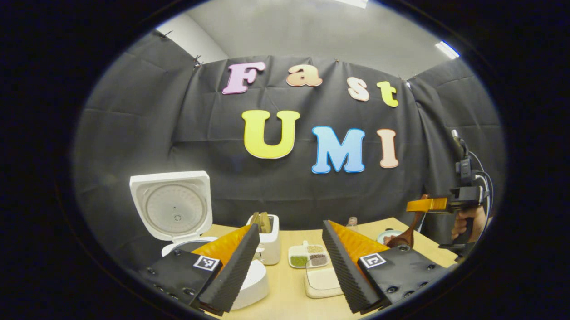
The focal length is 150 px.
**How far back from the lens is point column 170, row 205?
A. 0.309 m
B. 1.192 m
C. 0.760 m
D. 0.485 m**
A

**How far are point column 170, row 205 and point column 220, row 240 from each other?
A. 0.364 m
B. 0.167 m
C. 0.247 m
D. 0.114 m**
A

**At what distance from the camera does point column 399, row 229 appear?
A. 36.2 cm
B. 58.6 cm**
B

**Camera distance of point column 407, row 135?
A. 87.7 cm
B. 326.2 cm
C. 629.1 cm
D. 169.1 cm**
A

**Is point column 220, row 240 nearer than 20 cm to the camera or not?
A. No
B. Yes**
B

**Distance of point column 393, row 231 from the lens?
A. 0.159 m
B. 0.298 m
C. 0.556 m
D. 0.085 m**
C

